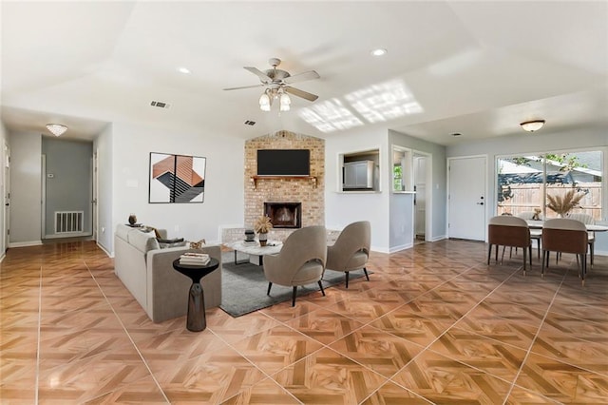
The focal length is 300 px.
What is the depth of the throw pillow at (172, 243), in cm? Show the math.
Edge pixels: (158, 244), (186, 242)
Real size ≈ 30.2 cm
Size in the image = √((186 - 158)² + (244 - 242)²) = 28 px
Distance = focal length × real size / size in the image = 300 × 30.2 / 28 = 323.6 cm
